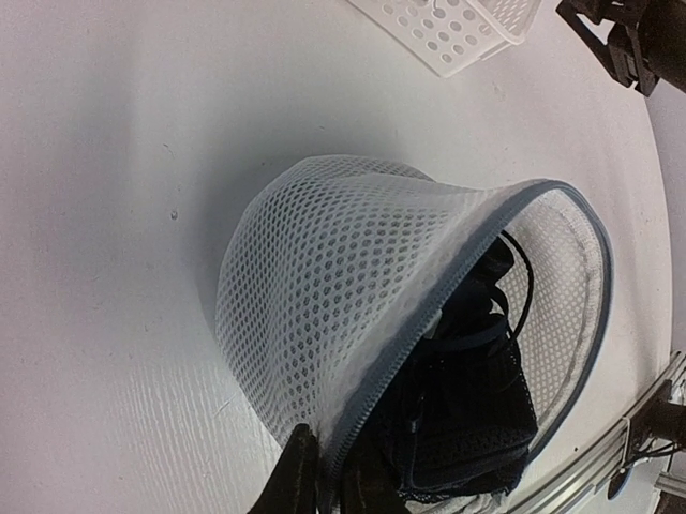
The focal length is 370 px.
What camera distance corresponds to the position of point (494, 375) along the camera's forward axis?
0.518 ft

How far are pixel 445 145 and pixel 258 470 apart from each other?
271 mm

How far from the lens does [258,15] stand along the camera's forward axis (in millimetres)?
220

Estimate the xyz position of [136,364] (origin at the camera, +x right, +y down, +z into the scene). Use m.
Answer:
(-0.114, 0.066, 0.185)

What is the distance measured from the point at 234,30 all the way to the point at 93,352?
224 mm

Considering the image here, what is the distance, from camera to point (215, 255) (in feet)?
0.673

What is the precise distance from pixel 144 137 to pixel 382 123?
0.160 m

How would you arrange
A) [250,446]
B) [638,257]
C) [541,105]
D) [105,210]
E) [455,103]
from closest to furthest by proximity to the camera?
[105,210] → [250,446] → [455,103] → [541,105] → [638,257]

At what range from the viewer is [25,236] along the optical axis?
6.38 inches

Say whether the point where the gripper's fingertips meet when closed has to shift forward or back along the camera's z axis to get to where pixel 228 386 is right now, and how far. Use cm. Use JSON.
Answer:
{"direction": "forward", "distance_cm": 11.1}

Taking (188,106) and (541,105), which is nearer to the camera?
(188,106)

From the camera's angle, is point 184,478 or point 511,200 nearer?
point 511,200

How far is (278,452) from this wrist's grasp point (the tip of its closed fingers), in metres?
0.146

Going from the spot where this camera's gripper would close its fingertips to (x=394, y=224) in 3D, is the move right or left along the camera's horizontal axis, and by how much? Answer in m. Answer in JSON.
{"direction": "right", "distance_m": 0.018}

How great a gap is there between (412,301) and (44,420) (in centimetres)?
23.0

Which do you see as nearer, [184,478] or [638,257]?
[184,478]

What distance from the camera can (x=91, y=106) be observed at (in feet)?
0.586

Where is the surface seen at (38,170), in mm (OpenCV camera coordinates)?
(-177, -48, 166)

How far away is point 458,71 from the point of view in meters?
0.257

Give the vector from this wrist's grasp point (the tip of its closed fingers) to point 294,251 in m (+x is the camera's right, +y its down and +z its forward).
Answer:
(-0.012, -0.053, 0.030)

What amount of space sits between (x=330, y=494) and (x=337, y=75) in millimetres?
246

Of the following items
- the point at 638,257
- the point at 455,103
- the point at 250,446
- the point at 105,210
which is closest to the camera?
the point at 105,210

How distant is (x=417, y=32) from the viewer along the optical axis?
0.240m

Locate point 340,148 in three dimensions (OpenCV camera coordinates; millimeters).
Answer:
(4, -68, 237)

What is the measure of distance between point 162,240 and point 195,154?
0.178 feet

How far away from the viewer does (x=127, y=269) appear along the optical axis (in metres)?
0.186

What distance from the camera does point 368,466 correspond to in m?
0.070
